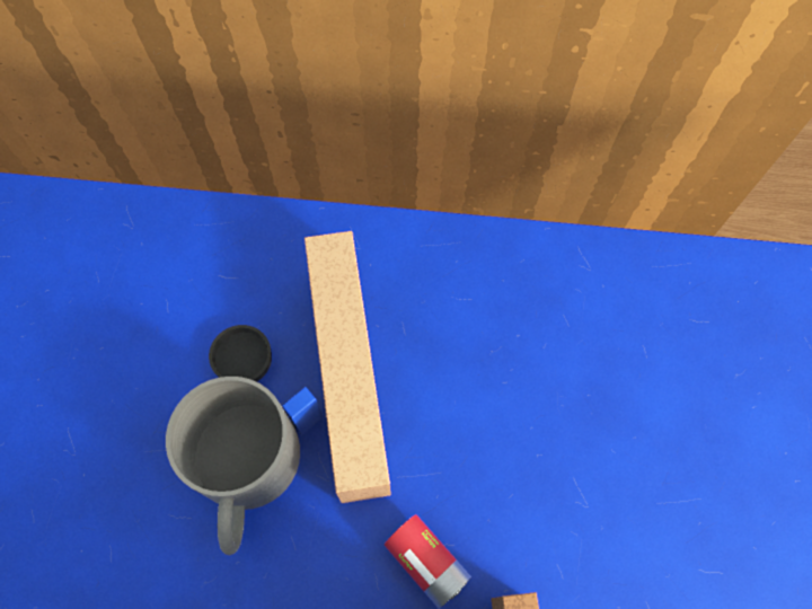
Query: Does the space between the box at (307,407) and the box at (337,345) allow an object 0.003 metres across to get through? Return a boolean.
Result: True
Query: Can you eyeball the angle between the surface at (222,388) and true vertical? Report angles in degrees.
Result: 0°.
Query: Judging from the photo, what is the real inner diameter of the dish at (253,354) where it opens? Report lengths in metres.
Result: 0.046 metres.
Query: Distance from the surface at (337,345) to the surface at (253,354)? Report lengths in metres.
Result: 0.095 metres.
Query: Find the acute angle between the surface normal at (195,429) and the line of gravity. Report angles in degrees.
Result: 90°.
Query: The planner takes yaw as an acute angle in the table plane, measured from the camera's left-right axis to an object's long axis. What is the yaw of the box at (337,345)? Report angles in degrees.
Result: 81°.
